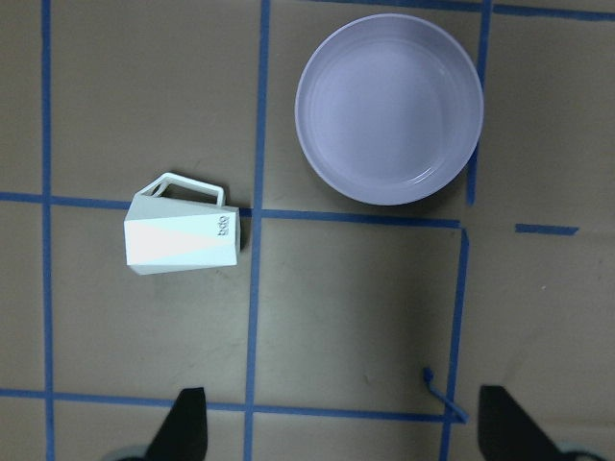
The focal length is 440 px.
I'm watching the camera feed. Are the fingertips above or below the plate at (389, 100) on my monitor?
below
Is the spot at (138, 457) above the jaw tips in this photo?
no
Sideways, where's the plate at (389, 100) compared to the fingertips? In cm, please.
right 7.5
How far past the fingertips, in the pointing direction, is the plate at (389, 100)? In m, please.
0.346
